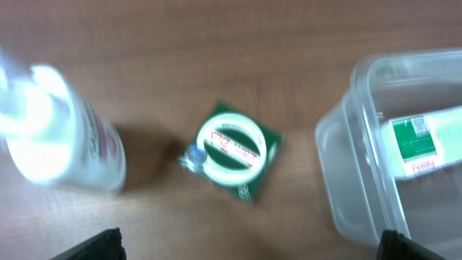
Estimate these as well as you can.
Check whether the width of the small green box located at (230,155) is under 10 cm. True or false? True.
